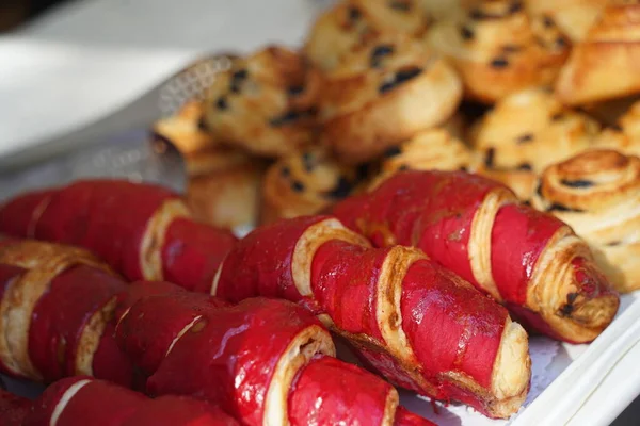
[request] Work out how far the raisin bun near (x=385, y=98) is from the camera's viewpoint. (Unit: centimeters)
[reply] 63.5 cm
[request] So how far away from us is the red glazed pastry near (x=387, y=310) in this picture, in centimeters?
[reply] 44.7 cm
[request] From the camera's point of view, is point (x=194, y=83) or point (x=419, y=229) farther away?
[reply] point (x=194, y=83)
